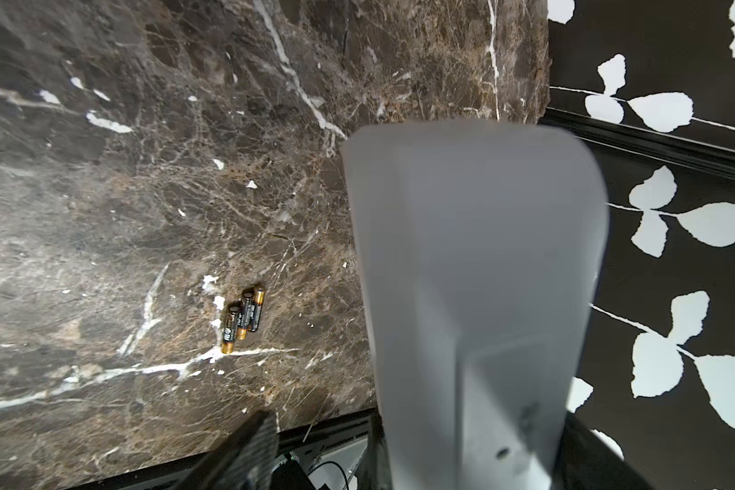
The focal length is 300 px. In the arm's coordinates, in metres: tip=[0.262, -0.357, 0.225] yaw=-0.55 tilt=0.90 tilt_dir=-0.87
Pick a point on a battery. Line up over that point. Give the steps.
Battery: pixel (258, 288)
Where the gripper would land: (157, 189)
Error right in the image ≈ 0.029 m
Error up in the image ≈ -0.108 m
Image right, in the arm's axes = (cos(yaw), sin(yaw)) = (cos(-0.55), sin(-0.55)) = (0.853, -0.523)
Image up, in the arm's axes = (-sin(yaw), cos(yaw)) = (0.523, 0.853)
Move = error right × image right + error up × image up = 0.029 × (0.853, -0.523) + (-0.108) × (0.523, 0.853) = (-0.032, -0.107) m
Target = tip + move = (0.262, -0.357) + (-0.032, -0.107) = (0.230, -0.464) m
Length of the move = √((-0.032)² + (-0.107)²) = 0.112 m
Lined up before moving (within 0.02 m)? 0.112 ≥ 0.02, so no
